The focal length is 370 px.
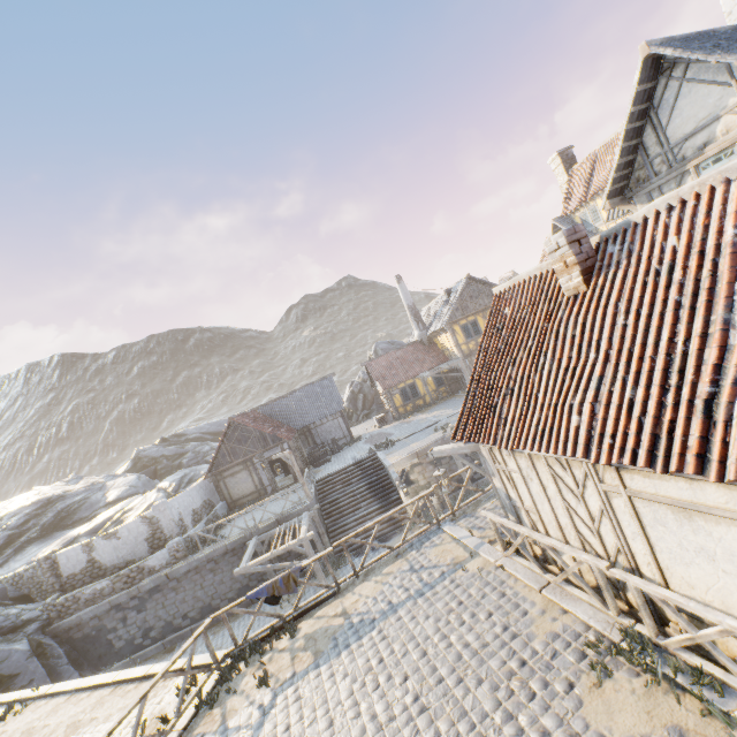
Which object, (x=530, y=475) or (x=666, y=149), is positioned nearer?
(x=530, y=475)

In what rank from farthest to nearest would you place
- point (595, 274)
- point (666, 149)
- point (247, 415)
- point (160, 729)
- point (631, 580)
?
point (247, 415), point (666, 149), point (160, 729), point (595, 274), point (631, 580)

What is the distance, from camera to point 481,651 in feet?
21.7

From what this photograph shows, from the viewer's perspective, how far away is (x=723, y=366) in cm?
426

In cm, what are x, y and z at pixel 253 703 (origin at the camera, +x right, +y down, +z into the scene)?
(-241, 702, 774)

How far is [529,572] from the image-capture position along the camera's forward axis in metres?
7.91

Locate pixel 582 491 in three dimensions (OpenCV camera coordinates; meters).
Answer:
(3.46, 1.98, 5.96)

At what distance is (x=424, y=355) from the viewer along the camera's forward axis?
111 ft

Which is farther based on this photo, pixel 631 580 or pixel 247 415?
pixel 247 415

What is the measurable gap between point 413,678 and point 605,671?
3.16 metres

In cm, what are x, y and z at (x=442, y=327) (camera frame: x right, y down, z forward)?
(602, -331, 2988)

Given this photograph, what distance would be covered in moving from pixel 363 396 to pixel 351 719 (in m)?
34.7

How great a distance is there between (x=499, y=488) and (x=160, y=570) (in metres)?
18.9

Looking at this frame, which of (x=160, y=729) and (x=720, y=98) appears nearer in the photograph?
(x=160, y=729)

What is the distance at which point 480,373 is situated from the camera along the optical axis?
30.2 ft

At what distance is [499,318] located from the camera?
30.8 feet

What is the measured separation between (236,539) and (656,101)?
23.6 meters

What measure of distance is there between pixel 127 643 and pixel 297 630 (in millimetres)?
14954

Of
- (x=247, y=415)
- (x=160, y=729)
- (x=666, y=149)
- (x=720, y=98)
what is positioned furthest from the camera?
(x=247, y=415)

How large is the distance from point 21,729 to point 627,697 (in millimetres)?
15554

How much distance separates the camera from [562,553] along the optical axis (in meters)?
7.19

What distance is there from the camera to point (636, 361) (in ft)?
17.3

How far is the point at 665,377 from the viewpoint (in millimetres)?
4820
